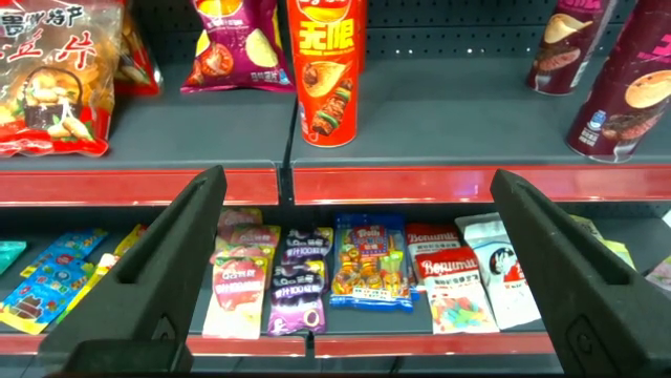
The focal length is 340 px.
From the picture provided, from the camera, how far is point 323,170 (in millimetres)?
362

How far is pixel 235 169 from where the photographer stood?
14.36 inches

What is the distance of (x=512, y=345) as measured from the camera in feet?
2.21

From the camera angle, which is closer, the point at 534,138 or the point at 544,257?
the point at 544,257

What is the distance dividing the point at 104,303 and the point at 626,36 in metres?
0.45

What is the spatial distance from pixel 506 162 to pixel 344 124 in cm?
17.7

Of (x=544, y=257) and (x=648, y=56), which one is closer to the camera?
(x=544, y=257)

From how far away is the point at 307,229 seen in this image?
0.80 m

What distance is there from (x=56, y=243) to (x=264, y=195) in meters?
0.77

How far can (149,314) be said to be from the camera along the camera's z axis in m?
0.07

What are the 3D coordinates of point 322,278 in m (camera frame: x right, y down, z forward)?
(-0.024, 0.172, 0.708)

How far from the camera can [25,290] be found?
2.431 ft

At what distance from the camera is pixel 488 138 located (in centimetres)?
40.2

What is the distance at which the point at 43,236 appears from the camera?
2.884ft

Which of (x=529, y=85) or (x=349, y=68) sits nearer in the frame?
(x=349, y=68)

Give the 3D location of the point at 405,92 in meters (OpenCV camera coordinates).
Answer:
(0.102, -0.145, 0.498)

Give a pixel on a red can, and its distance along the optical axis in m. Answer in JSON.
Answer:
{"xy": [327, 68], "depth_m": 0.336}

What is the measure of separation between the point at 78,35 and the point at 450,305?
2.335ft
